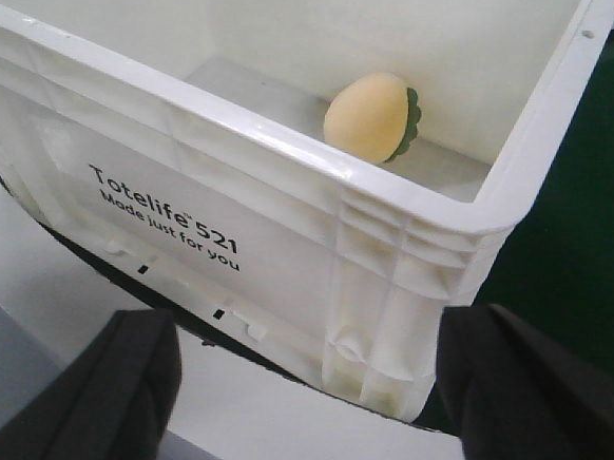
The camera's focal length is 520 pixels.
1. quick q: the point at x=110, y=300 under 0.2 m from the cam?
Nope.
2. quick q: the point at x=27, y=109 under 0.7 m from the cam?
Yep.
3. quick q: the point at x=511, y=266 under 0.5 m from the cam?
Yep.
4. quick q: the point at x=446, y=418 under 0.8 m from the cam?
Yep.
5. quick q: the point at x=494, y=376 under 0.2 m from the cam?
Yep.
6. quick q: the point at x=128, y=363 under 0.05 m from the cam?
Nope.
